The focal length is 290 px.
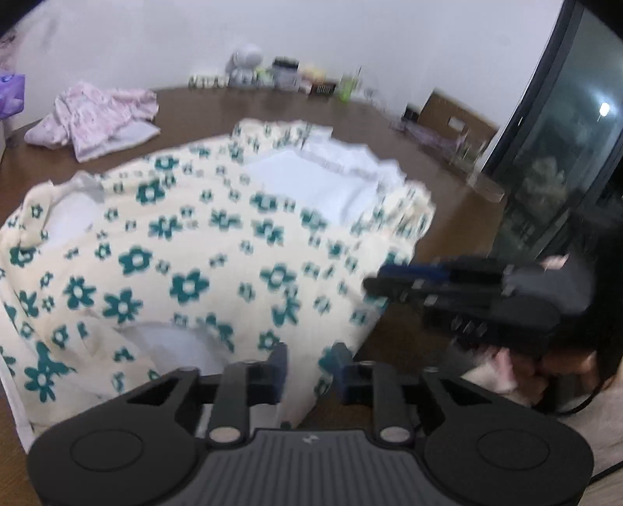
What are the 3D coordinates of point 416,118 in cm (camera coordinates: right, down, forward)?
(40.2, -62.4, 92.3)

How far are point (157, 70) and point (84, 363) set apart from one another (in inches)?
29.04

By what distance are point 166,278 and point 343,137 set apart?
470mm

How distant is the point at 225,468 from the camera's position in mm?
48

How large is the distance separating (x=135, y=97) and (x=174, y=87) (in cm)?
34.3

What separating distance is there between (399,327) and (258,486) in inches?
8.25

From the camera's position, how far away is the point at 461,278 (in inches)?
8.08

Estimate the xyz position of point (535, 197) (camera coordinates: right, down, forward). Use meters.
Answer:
(1.477, -0.558, 1.418)

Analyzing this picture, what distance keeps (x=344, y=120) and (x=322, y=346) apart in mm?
629

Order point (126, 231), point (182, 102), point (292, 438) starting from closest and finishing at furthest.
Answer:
point (292, 438), point (126, 231), point (182, 102)

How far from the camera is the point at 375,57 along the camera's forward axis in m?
0.994

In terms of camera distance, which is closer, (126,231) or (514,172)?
(126,231)

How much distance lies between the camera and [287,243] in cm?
26.2

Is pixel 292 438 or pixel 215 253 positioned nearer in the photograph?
pixel 292 438

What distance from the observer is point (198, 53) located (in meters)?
0.550

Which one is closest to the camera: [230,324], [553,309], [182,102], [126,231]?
[553,309]

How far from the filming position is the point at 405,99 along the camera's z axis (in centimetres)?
141.6

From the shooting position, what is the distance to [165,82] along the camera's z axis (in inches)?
21.59

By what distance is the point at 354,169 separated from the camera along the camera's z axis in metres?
0.400

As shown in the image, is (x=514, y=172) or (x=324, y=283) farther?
(x=514, y=172)

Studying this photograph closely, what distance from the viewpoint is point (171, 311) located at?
0.605ft

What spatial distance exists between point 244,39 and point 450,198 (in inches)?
28.49

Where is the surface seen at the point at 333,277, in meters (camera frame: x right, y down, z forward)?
(0.019, -0.004, 0.245)
